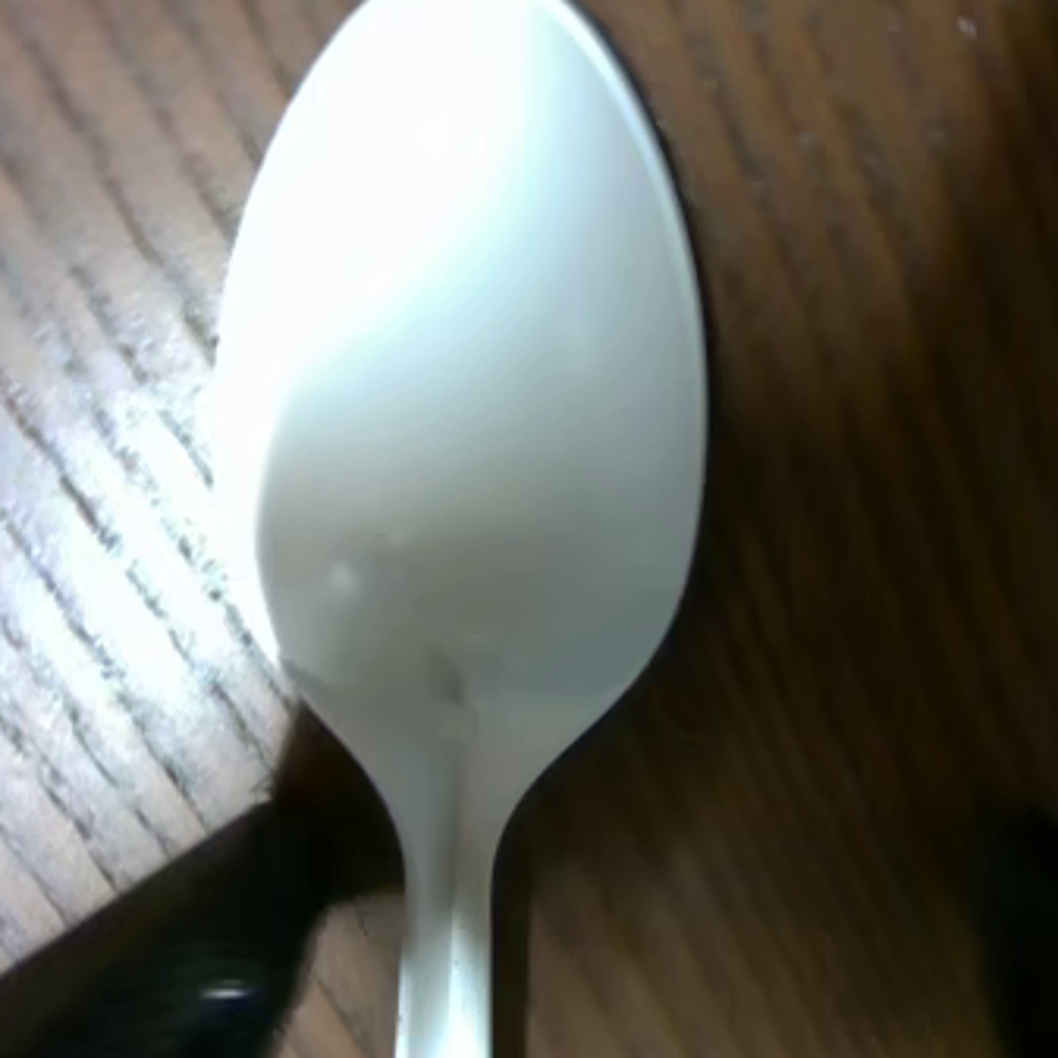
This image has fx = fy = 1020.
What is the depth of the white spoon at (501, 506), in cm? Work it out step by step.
Actual span ≈ 3.9 cm
Endpoints: (229, 517), (703, 499)
Span in pixels = sqrt((703 - 229)^2 + (517 - 499)^2) = 474 px
Depth = focal length * actual span / span in pixels = 1020 * 3.9 / 474 = 8.4 cm
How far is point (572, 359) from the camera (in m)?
0.078
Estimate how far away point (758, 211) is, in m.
0.077
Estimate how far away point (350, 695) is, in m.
0.088
